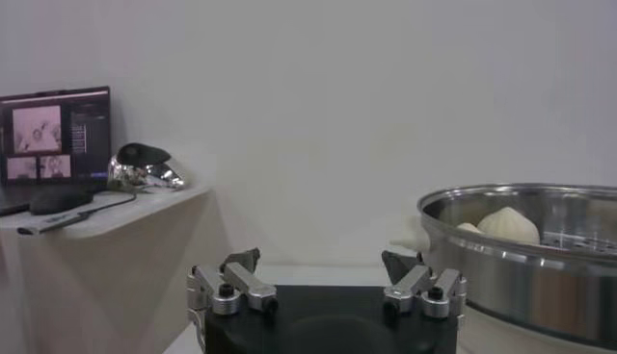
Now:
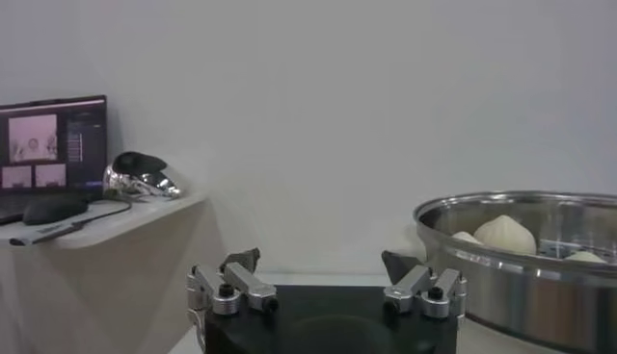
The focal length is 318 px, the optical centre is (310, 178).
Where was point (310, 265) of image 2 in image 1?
[313, 257]
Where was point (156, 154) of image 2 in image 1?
[160, 145]
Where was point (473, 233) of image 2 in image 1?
[477, 224]
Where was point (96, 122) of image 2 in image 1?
[100, 114]
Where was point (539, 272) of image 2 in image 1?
[543, 262]
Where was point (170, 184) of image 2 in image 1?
[174, 175]
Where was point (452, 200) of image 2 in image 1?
[456, 192]
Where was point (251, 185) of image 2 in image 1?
[254, 176]
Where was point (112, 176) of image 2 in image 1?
[116, 167]
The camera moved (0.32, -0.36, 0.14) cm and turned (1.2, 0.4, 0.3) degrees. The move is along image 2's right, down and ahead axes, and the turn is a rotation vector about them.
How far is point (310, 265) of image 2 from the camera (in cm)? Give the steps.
Match in image 1: (313, 257)
Lens distortion: small
With the camera's turn undone = (313, 257) rotated by (-1.2, -0.4, -0.3) degrees = (311, 264)
Shift in x = 311 − 310 = 1 px, too small to triangulate
Depth ≈ 75.7 cm
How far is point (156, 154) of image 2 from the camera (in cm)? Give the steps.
Match in image 1: (160, 145)
Lens distortion: small
With the camera's turn undone = (160, 145) rotated by (-1.2, -0.4, -0.3) degrees = (157, 152)
Shift in y = 152 − 154 = -2 px, too small to triangulate
Depth ≈ 80.0 cm
